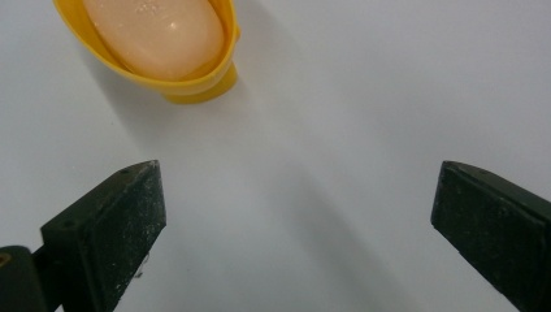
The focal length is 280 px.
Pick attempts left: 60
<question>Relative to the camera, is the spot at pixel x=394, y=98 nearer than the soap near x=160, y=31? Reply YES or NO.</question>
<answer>NO</answer>
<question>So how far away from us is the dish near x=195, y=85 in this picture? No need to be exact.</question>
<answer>14 centimetres</answer>
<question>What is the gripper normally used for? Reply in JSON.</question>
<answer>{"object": "gripper", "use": "grasping and holding objects"}</answer>
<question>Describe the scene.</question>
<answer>A yellow holder with a smooth, pale pinkish object in it sits on a plain white surface, cut off by the top edge of the picture. Two dark gripper fingers reach in from the left and right, with nothing between them.</answer>
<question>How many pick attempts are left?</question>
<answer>There are 60 pick attempts left.</answer>
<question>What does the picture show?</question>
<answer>A robot gripper's two dark fingers are open over a white surface, near a yellow holder with a pale, rounded object in it.</answer>
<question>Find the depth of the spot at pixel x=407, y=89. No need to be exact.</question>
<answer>18 centimetres</answer>
